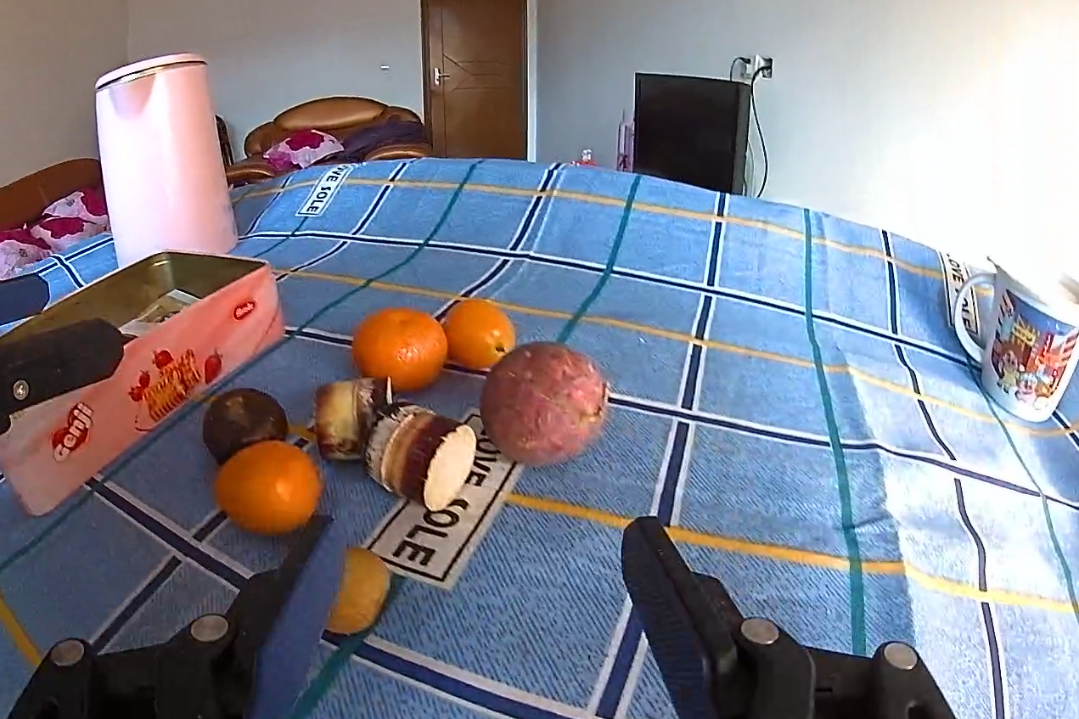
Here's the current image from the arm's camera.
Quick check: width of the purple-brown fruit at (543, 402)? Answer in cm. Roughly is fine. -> The purple-brown fruit at (543, 402) has a width of 5 cm.
